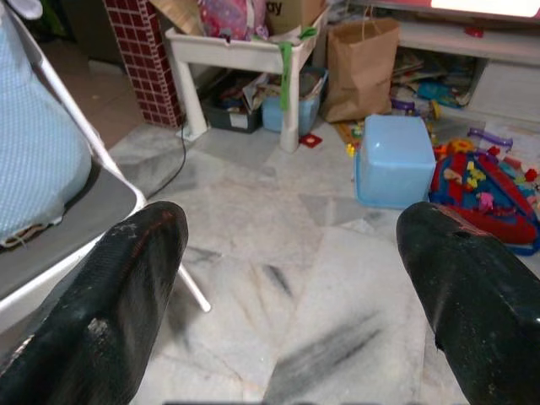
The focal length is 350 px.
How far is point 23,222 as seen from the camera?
0.549 meters

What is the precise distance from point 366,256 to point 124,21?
1.138 metres

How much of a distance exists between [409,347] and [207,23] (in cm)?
114.2

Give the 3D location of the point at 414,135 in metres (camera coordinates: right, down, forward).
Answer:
(0.454, -0.213, 1.093)

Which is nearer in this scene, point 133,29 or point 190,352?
point 190,352

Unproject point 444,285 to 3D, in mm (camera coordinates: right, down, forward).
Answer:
(39, 19, 77)

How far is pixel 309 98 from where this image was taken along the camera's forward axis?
1299 millimetres

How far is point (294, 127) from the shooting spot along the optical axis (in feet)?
4.206

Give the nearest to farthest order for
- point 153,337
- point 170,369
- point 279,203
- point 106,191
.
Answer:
point 153,337
point 106,191
point 170,369
point 279,203

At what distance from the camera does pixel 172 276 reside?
93 millimetres

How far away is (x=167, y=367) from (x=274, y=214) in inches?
21.08

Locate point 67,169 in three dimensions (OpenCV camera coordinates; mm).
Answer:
(-358, -58, 599)

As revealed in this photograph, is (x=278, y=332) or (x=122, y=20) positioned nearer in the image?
(x=278, y=332)

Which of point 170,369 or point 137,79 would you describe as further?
point 137,79

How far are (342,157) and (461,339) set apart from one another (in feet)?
4.197

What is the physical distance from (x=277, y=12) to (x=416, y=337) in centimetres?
107.6

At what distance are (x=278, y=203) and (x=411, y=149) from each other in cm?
45.0

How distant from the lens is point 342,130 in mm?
1428

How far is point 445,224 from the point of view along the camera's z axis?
83mm

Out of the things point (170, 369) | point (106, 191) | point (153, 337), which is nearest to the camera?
point (153, 337)

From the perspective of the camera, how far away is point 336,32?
1.319 metres

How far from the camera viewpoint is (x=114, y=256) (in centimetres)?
6.6

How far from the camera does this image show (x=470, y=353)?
0.068 metres
